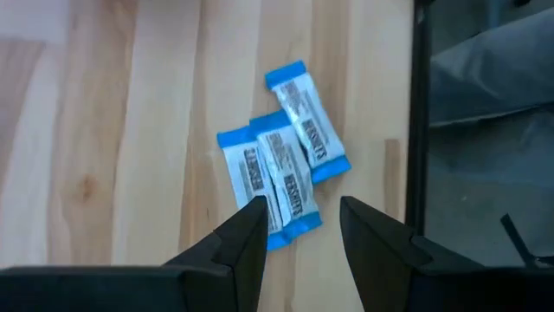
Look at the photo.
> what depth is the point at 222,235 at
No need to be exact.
3 in
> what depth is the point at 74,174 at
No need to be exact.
7 in
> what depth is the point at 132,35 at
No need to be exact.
8 in
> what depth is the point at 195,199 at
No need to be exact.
8 in
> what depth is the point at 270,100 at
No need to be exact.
9 in
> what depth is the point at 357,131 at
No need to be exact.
9 in
